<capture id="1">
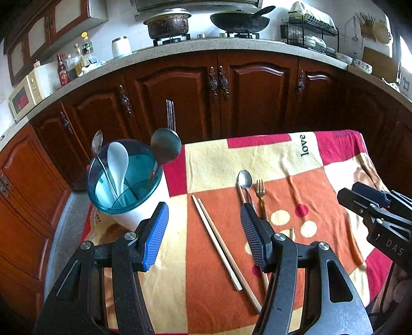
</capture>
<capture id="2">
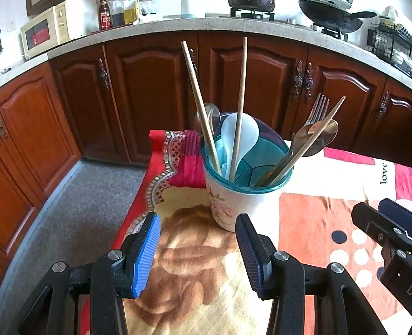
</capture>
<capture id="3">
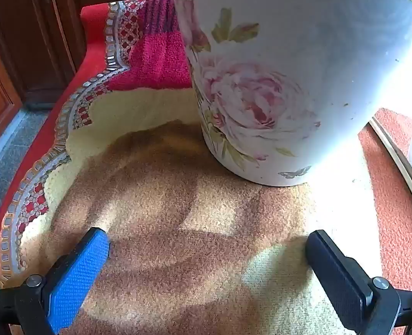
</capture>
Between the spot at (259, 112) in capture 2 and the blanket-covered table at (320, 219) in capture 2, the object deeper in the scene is the spot at (259, 112) in capture 2.
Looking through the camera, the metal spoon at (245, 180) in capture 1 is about 32.7cm away.
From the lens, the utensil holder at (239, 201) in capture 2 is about 22.3cm away.
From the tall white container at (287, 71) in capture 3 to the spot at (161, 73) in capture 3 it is 15.0cm.
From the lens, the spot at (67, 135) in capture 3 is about 15.5cm away.
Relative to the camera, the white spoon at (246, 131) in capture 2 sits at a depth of 25.2cm.
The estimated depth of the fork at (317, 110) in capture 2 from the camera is 21.2cm.
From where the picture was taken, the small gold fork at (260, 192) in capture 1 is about 30.5cm away.
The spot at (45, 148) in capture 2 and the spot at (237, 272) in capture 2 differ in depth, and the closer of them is the spot at (237, 272) in capture 2.
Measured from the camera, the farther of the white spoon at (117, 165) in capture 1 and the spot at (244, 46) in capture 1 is the spot at (244, 46) in capture 1.
